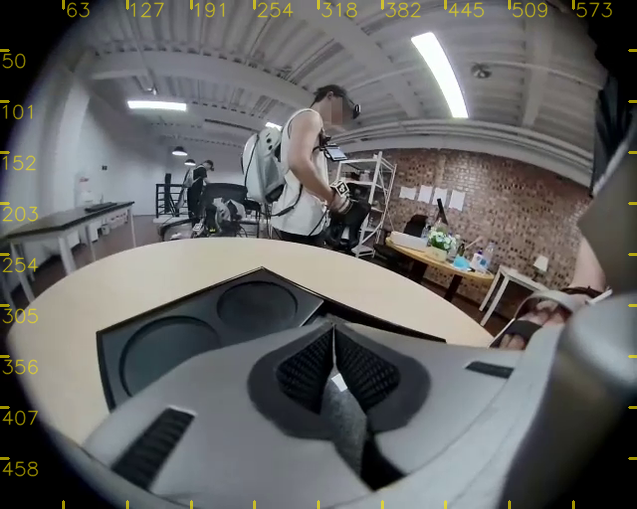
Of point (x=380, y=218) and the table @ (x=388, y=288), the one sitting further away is point (x=380, y=218).
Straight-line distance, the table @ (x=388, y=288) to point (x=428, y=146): 3.09m.
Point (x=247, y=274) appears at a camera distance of 0.17m.
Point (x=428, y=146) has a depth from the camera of 2.12m.
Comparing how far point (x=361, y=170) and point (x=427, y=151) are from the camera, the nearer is point (x=427, y=151).
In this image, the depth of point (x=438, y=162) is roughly 2.09m.
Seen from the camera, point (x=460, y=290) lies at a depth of 2.12m.
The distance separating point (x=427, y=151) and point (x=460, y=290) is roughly 2.60m.
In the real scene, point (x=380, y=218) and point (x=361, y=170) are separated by 1.12m, point to point.
